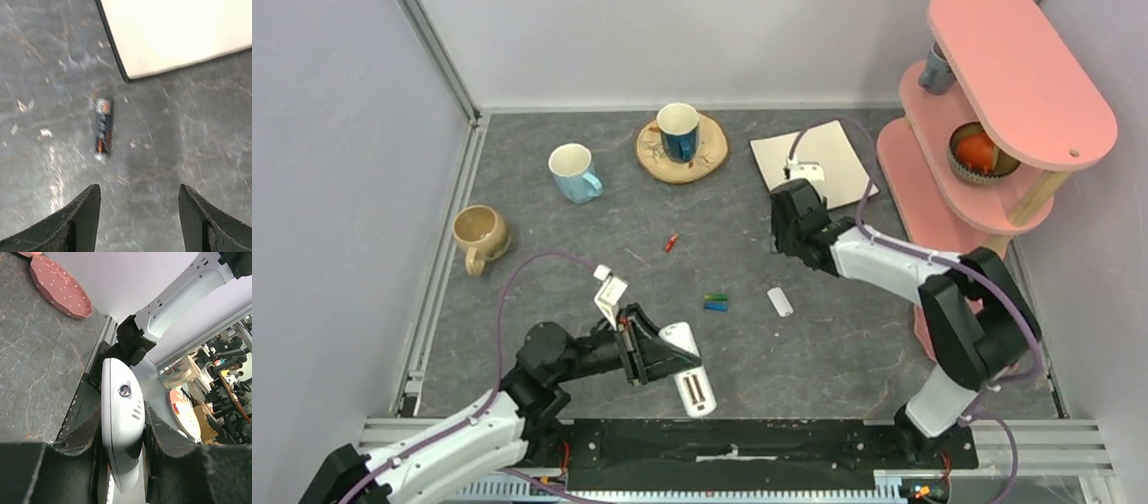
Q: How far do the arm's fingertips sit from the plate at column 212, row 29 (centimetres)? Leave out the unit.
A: 11.5
